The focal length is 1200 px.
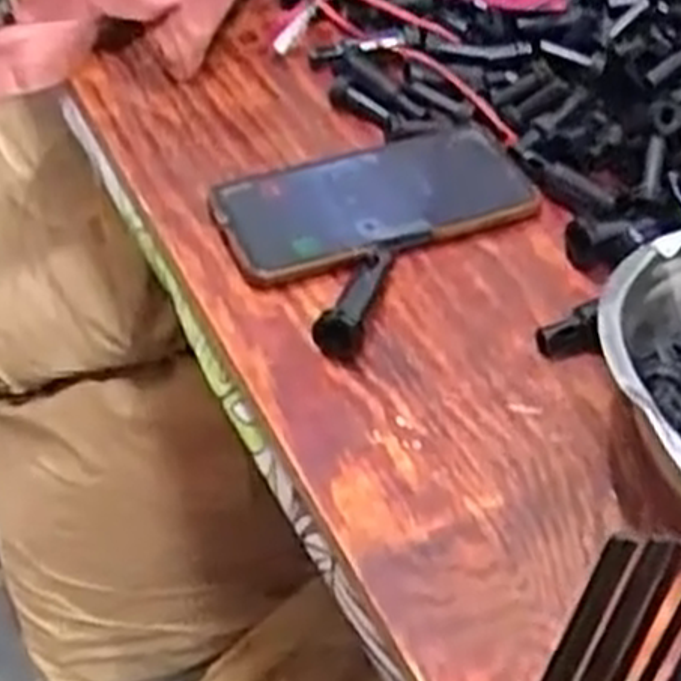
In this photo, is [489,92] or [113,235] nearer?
[489,92]

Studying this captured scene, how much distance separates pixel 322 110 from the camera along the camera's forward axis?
0.711 meters

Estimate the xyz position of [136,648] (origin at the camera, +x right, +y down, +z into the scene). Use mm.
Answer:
(-212, 320, 1248)

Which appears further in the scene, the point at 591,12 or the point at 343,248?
the point at 591,12

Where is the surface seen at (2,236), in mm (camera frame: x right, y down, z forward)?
(-302, -93, 1079)

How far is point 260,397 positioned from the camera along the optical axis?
54.1 cm

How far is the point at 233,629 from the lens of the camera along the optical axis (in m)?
1.223

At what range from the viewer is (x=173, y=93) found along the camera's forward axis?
27.87 inches

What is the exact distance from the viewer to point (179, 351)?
3.300 ft

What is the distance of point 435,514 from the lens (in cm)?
49.9

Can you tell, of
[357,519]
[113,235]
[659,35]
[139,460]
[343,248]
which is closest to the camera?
[357,519]

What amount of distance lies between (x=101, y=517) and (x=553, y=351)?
0.687m

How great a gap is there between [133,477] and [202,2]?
0.518 metres

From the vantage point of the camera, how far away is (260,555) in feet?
3.761

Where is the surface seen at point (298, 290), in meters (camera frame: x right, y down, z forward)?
(-0.021, -0.025, 0.594)

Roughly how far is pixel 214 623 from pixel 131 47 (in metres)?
0.672

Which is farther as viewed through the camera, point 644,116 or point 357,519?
point 644,116

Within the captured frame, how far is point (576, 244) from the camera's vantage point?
59.9 centimetres

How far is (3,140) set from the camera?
3.555ft

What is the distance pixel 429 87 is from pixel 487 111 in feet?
0.125

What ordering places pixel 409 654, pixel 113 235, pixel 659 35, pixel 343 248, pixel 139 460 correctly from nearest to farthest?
pixel 409 654 → pixel 343 248 → pixel 659 35 → pixel 113 235 → pixel 139 460

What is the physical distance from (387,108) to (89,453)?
0.543m

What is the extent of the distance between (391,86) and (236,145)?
100mm
